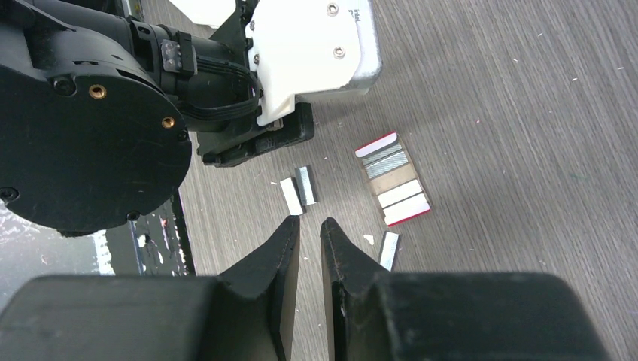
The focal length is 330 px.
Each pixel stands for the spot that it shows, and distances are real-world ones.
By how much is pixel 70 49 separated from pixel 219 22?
283 mm

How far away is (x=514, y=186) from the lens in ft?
0.813

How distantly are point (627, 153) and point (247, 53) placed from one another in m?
0.266

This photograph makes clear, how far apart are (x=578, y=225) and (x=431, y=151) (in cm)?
11.6

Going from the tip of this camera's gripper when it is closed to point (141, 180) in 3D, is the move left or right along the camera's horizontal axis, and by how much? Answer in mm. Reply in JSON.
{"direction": "left", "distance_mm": 57}

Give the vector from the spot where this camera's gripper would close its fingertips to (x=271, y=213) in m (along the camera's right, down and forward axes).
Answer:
(-0.040, 0.011, 0.169)

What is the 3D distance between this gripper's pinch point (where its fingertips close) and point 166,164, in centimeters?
6.5

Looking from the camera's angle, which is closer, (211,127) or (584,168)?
(211,127)

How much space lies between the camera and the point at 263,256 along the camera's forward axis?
0.095 m

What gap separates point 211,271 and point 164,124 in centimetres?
26.4

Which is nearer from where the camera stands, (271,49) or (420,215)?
(271,49)

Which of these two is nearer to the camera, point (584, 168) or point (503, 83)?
point (584, 168)

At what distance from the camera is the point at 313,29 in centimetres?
14.1

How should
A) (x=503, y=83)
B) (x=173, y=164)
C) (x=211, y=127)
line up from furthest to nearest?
1. (x=503, y=83)
2. (x=211, y=127)
3. (x=173, y=164)

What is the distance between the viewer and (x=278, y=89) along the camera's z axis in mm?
160

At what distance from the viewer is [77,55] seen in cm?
9.6

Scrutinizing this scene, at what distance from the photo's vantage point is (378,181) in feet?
0.921

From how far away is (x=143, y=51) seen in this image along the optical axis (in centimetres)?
15.9

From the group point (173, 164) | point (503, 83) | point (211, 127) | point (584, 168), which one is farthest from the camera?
point (503, 83)

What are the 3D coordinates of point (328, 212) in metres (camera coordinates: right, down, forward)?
(0.012, 0.026, 0.299)

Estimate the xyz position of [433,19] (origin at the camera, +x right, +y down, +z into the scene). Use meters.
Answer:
(0.101, -0.141, 0.276)

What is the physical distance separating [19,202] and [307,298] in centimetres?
24.5

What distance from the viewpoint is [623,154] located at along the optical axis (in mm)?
226

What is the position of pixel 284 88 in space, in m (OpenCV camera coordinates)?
(-0.015, -0.046, 0.156)

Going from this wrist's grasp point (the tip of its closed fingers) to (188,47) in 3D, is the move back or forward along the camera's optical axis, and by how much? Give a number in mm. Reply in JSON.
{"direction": "forward", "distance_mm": 21}

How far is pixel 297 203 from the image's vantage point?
302 mm
